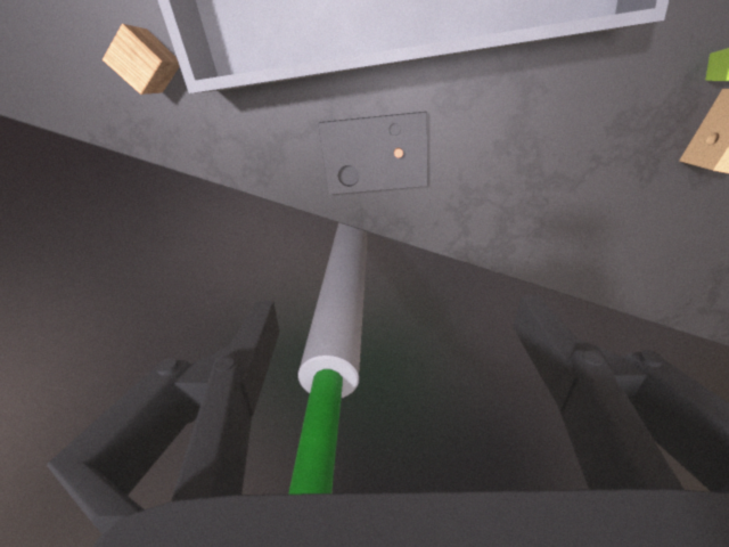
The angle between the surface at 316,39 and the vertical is 90 deg.
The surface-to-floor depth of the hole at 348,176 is 0.8 centimetres.
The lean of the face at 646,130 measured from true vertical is 90 deg.
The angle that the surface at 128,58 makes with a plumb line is 90 deg.
